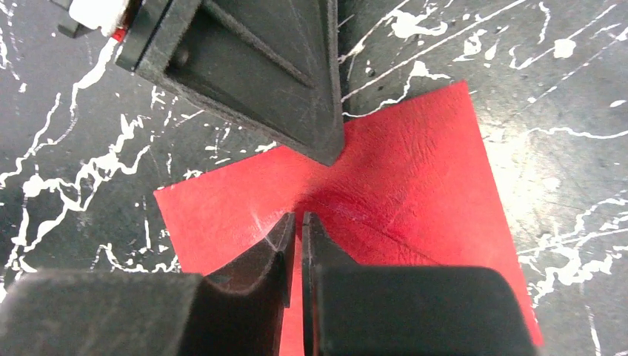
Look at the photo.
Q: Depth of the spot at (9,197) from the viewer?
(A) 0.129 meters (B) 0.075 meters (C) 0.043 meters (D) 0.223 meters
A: (D)
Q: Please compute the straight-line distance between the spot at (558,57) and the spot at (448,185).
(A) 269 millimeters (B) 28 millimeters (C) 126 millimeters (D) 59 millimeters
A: (D)
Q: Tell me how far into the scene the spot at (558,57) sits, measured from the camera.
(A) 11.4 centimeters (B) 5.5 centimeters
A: (A)
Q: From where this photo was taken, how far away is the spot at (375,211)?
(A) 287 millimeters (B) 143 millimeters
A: (B)
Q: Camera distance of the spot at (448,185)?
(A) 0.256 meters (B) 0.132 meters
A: (B)
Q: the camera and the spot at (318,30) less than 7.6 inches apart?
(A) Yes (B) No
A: (A)
